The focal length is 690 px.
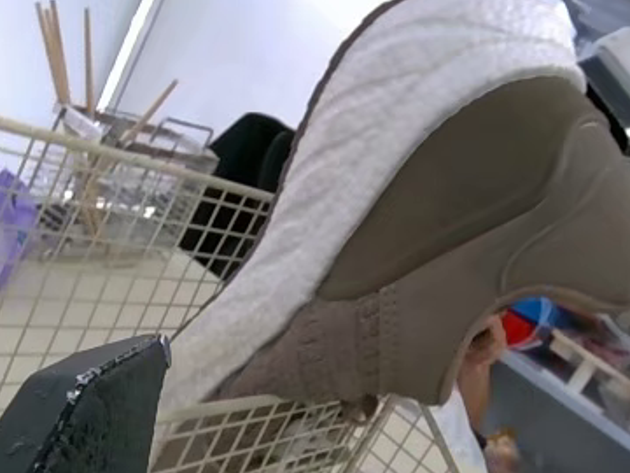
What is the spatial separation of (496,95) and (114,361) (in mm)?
172

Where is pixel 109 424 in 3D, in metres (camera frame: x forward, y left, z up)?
(0.079, 0.024, -0.022)

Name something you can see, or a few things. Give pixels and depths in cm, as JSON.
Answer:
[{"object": "shoe", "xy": [427, 186], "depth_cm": 22.9}]

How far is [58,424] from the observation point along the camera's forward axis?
2.67 inches

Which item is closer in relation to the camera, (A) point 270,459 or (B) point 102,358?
(B) point 102,358

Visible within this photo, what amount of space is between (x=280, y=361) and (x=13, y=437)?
17.6 centimetres

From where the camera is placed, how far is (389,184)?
0.233 meters

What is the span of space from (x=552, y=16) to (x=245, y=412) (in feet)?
0.583

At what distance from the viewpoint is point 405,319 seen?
0.765ft

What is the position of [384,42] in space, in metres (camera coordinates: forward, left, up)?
(0.244, -0.024, 0.066)

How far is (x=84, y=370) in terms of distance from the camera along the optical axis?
0.079 m

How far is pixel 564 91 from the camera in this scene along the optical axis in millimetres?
221

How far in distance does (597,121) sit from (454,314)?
0.077 metres

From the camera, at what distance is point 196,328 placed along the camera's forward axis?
0.250 metres

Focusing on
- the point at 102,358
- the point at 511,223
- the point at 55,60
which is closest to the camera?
the point at 102,358

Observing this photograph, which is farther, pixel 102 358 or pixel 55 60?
pixel 55 60

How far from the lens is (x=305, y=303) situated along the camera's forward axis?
0.242m

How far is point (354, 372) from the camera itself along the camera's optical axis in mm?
239
